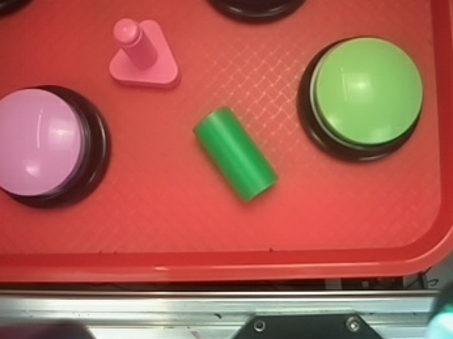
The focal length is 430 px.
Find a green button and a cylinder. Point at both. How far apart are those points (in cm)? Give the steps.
Green button: at (368, 93), depth ≈ 26.7 cm
Cylinder: at (235, 152), depth ≈ 27.4 cm
Difference across the image ≈ 9.1 cm
Depth difference = 27.4 − 26.7 = 0.7 cm
Distance = √(difference across the image² + depth difference²) = √(9.1² + 0.7²) = 9.1 cm
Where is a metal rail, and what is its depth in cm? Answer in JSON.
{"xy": [173, 309], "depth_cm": 28.5}
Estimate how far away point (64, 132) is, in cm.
26.4
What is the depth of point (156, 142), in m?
0.300
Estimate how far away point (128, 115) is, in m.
0.300
